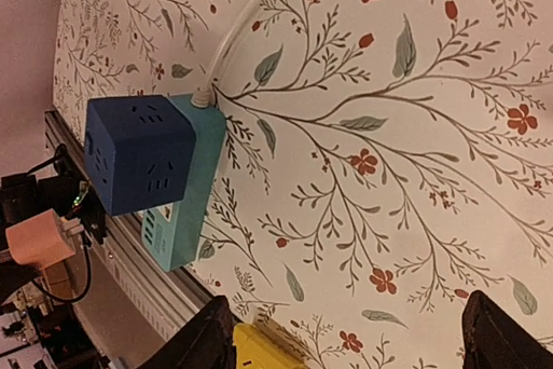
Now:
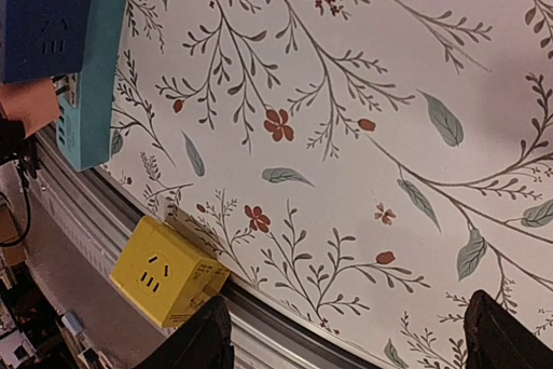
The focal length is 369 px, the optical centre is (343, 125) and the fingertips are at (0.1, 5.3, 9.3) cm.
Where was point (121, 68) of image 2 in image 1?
[218, 191]
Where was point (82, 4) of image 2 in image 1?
[187, 147]
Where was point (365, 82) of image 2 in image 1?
[465, 264]
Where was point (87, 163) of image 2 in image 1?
[176, 264]
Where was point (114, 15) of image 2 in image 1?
[214, 145]
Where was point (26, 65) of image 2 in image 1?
[132, 201]
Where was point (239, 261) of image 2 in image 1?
[326, 368]
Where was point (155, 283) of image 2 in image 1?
out of view
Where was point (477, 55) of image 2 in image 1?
out of view
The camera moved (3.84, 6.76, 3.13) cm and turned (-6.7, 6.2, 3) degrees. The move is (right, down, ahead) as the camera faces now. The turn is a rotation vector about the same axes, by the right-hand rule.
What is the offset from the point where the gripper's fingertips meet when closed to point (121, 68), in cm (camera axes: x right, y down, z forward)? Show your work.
Same point in image 1: (218, 191)
Lens distortion: too large to triangulate
Depth by eye ≈ 23.6 cm
Right of the camera ≈ -16.4 cm
Down from the camera ≈ -4.2 cm
From the fingertips = (right, down, depth) - fingertips = (-16.4, -4.2, 23.6) - (0.1, 5.3, 9.3) = (-16.5, -9.5, 14.3) cm
Between the fingers? no
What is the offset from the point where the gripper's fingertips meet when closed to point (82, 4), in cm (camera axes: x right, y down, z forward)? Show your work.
Same point in image 1: (187, 147)
Lens distortion: too large to triangulate
Depth by eye ≈ 17.8 cm
Right of the camera ≈ -16.0 cm
Down from the camera ≈ -7.3 cm
From the fingertips = (right, down, depth) - fingertips = (-16.0, -7.3, 17.8) - (0.1, 5.3, 9.3) = (-16.1, -12.6, 8.5) cm
Between the fingers? no
